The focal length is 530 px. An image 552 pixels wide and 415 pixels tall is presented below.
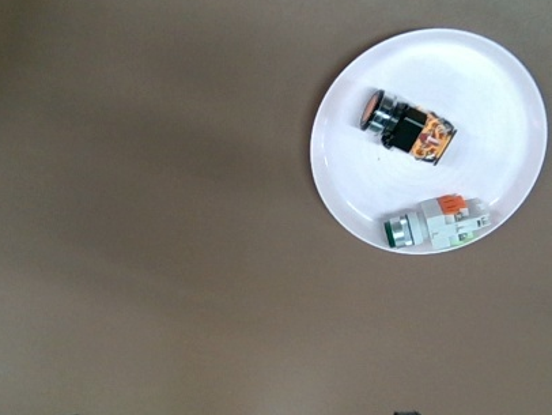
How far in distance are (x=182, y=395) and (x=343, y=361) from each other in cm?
18.1

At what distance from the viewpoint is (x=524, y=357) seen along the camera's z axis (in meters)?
0.504

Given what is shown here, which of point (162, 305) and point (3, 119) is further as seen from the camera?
point (162, 305)

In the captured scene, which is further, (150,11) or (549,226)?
(549,226)

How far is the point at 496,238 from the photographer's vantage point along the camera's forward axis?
463 mm

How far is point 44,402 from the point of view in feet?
1.933

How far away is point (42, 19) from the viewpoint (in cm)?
43.1

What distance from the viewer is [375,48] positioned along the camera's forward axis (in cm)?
40.4

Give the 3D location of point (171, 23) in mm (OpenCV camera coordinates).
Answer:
(-82, -145, 423)

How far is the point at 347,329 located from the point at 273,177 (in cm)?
17.0

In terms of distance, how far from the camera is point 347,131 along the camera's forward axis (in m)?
0.435

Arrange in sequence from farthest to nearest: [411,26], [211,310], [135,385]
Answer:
[135,385]
[211,310]
[411,26]

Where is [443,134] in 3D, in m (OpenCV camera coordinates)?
(0.130, -0.056, 0.409)

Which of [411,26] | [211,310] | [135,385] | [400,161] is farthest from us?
[135,385]

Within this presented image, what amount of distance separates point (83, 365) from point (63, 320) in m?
0.059

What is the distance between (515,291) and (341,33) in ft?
0.915

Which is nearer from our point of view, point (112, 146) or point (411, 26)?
point (411, 26)

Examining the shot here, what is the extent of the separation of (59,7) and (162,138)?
130 millimetres

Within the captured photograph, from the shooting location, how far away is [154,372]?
55.5 centimetres

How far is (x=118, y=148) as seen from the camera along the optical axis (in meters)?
0.466

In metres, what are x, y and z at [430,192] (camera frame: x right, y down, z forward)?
(0.131, -0.012, 0.448)

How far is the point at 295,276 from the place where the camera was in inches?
19.53

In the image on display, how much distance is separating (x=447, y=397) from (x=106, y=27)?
1.553 ft
